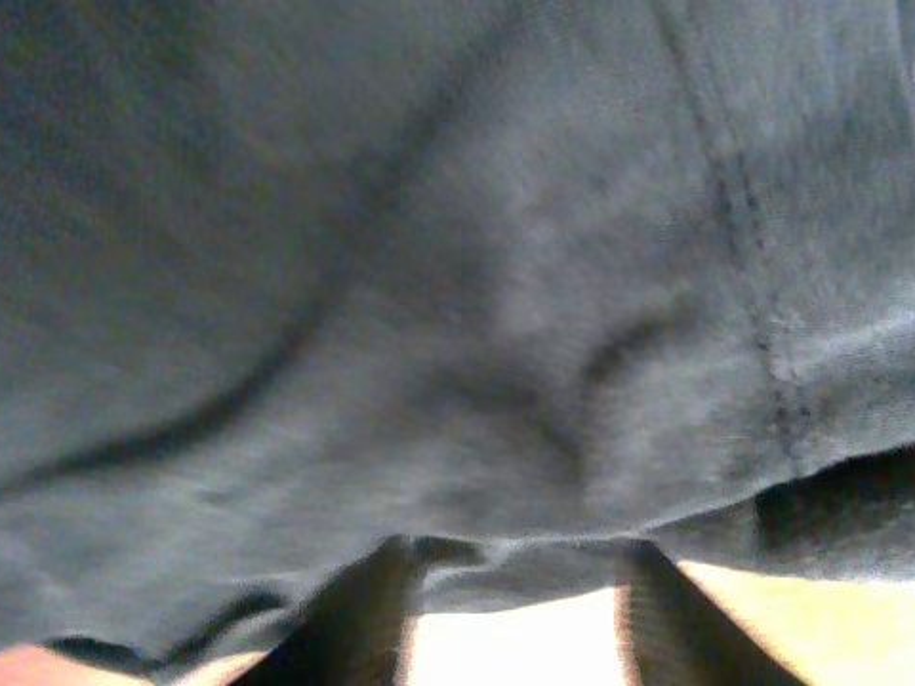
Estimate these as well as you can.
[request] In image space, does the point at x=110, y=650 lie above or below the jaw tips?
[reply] below
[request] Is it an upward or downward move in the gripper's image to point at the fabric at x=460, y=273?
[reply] up
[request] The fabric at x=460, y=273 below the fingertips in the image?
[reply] no
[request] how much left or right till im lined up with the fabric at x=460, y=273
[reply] left by 0.4 in
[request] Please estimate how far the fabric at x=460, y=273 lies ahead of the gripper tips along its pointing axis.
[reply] ~1.1 in
